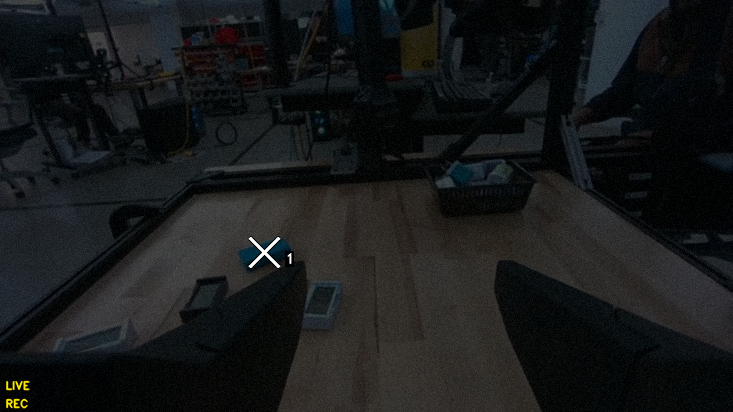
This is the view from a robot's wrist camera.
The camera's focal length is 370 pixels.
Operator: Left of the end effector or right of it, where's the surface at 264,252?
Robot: left
